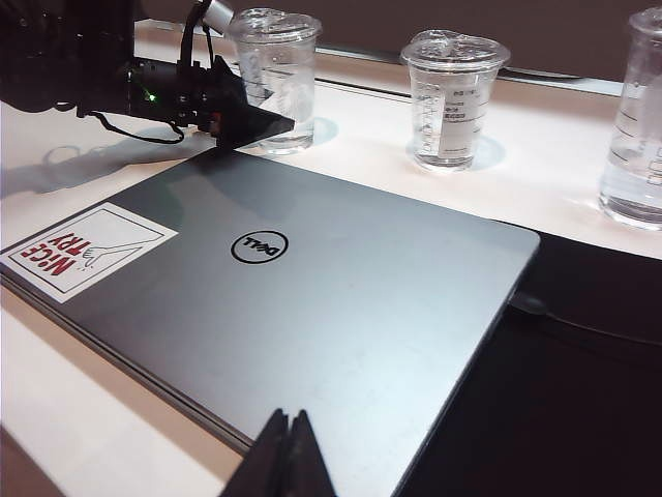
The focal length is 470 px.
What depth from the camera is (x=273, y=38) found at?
1.461ft

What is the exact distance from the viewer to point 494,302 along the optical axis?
27.7cm

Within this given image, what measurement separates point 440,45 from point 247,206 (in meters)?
0.231

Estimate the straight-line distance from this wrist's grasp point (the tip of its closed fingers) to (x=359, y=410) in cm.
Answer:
13.3

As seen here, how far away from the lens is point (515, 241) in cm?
32.5

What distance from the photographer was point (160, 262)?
32.1 centimetres

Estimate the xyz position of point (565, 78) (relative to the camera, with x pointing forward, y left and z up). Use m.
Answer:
(0.679, -0.328, 0.242)

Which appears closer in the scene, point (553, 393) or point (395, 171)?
point (553, 393)

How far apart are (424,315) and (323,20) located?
2.394 ft

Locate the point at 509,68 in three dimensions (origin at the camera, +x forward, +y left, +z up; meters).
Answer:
(0.704, -0.257, 0.265)

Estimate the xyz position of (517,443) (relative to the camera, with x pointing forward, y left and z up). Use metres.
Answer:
(0.223, -0.085, -0.093)

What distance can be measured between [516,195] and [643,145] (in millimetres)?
107

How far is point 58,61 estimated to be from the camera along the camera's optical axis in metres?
0.395

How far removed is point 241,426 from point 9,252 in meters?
0.237

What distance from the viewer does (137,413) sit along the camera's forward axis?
0.247m

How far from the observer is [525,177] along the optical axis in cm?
45.5

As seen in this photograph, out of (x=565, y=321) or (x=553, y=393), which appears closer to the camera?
(x=553, y=393)

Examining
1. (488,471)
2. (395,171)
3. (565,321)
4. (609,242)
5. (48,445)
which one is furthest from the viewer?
(395,171)

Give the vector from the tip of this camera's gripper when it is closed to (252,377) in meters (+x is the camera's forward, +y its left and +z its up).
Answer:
(0.144, 0.034, -0.029)

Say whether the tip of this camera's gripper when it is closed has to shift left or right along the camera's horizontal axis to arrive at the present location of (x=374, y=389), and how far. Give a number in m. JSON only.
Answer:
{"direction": "right", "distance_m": 0.028}

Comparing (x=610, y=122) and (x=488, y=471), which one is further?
(x=610, y=122)

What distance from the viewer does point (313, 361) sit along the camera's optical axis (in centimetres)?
24.6

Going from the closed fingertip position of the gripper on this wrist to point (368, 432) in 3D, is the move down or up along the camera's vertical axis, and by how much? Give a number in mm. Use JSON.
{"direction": "down", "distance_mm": 46}

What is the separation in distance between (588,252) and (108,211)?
1.211 ft

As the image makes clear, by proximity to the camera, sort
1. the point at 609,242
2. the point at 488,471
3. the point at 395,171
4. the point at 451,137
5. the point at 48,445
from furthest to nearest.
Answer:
the point at 395,171
the point at 451,137
the point at 609,242
the point at 48,445
the point at 488,471

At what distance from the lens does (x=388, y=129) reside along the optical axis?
0.564 meters

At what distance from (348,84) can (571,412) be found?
0.593 metres
